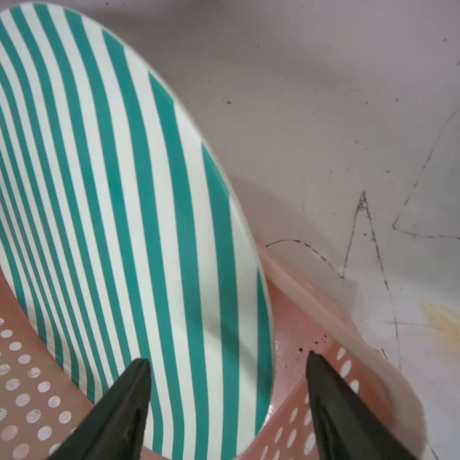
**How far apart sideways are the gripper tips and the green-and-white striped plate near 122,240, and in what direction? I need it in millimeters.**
Left by 52 millimeters.

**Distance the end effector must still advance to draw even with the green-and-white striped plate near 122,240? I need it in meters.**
0.049 meters.

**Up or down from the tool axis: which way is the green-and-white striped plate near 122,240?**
Up.

